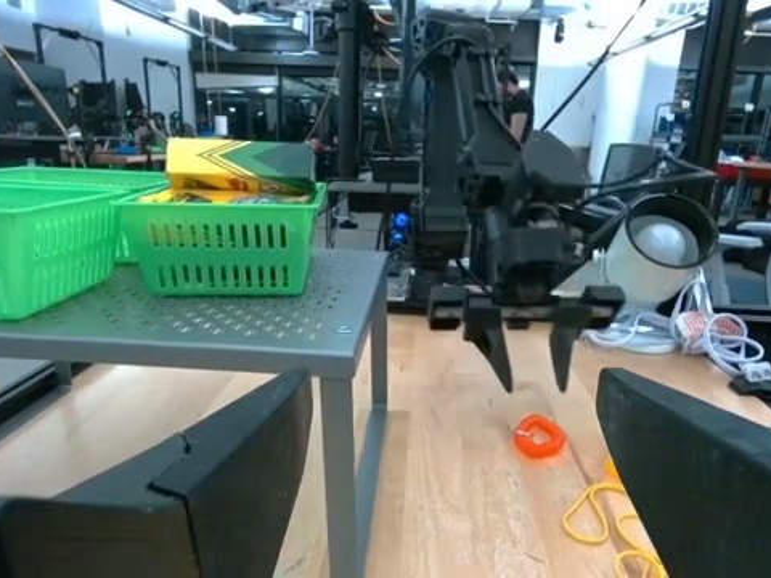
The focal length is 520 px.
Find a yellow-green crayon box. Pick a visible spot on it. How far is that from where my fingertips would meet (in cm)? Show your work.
Where the fingertips would meet: at (457, 385), depth ≈ 11.0 cm
Yellow-green crayon box: at (209, 162), depth ≈ 34.7 cm
Ahead = object depth - fingertip depth = 34.7 - 11.0 = 23.7 cm
Right of the fingertips ≈ -14.3 cm
Down from the fingertips ≈ -10.7 cm
Total distance = √(ahead² + right² + down²) = √(23.7² + (-14.3)² + (-10.7)²) = 29.7 cm
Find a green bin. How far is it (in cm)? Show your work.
Pixel: (214, 249)
Opposite edges: (133, 250), (310, 239)
Span in the image = √((310 - 133)² + (250 - 239)²) = 177 px
True span ≈ 9.9 cm
Distance from the camera = focal length × true span / span in the image = 520 × 9.9 / 177 = 29.1 cm
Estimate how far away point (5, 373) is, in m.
0.493
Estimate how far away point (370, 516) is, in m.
0.358
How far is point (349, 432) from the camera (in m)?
0.257
